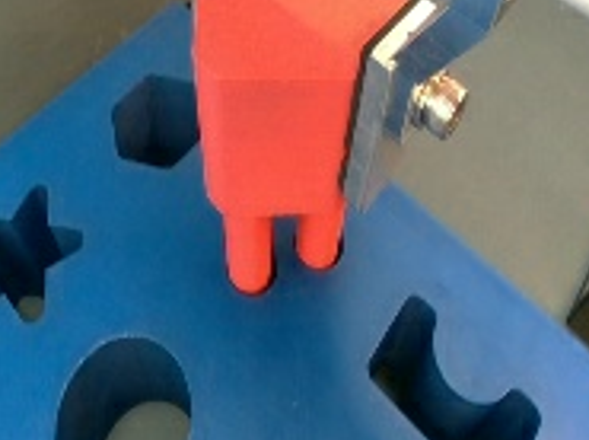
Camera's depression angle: 56 degrees
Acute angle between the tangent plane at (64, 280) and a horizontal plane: 1 degree
